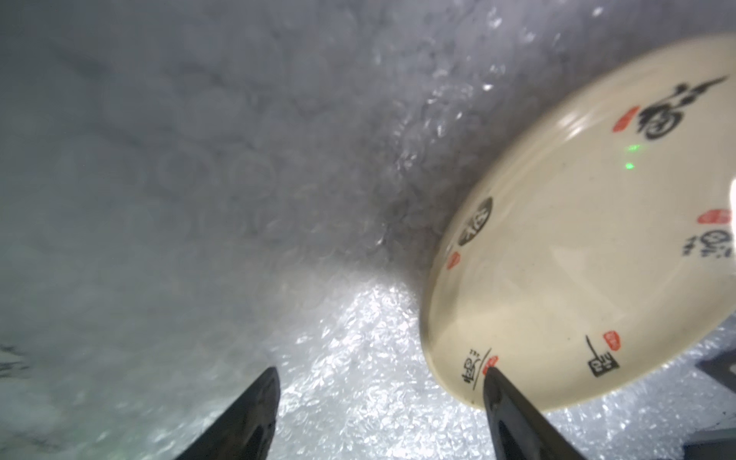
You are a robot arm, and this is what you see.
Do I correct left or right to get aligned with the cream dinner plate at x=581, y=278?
For the cream dinner plate at x=581, y=278, it's right.
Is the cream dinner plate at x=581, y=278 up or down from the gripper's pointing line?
The gripper should go up.
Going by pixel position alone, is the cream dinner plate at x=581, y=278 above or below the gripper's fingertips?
The cream dinner plate at x=581, y=278 appears above the gripper's fingertips in the photo.
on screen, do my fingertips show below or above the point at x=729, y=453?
In the 2D image, the fingertips are above the point at x=729, y=453.
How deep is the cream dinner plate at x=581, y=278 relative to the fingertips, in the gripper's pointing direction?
3.1 centimetres or so.
